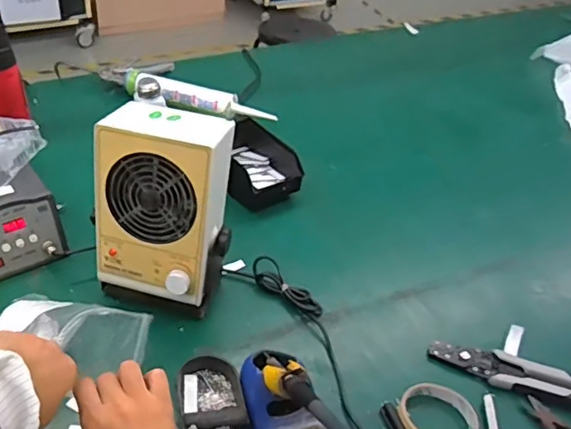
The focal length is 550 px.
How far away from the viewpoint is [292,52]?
4.453 ft

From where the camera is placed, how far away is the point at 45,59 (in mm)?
2579

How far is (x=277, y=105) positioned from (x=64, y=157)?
0.436m

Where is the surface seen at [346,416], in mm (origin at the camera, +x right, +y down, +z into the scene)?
(69, 232, 627)

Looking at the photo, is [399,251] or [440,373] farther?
[399,251]

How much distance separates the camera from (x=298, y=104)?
1.174 meters

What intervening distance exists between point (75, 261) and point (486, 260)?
2.006ft

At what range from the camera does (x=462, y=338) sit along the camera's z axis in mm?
746

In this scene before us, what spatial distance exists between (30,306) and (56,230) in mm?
171

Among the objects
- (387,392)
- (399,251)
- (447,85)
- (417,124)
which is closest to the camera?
(387,392)

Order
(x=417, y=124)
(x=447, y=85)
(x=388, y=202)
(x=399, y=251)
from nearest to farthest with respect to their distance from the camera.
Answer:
(x=399, y=251) < (x=388, y=202) < (x=417, y=124) < (x=447, y=85)

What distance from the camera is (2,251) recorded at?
0.704 m

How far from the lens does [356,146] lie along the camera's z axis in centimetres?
111.4

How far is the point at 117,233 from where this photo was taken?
0.645 meters

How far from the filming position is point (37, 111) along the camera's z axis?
1.072 m

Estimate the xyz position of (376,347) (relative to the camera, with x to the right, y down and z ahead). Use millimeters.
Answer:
(113, 169, 708)

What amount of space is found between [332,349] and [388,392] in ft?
0.272

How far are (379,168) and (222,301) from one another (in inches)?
17.75

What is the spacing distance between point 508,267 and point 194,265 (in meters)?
0.485

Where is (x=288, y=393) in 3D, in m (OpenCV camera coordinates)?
(0.003, 0.182, 0.549)

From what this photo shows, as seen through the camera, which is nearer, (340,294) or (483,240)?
(340,294)

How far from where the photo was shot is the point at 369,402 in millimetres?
648
